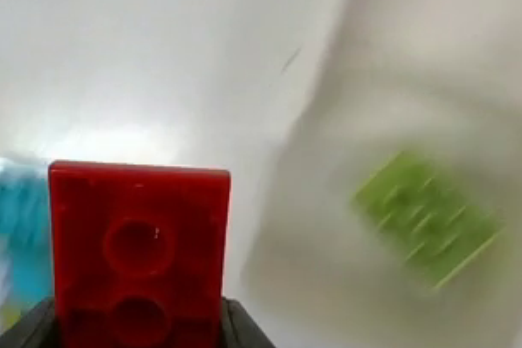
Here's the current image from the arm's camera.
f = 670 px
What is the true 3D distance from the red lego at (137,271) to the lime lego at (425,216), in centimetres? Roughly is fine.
16 centimetres.

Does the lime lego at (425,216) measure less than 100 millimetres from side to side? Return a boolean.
True

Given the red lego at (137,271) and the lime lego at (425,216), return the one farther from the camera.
The lime lego.

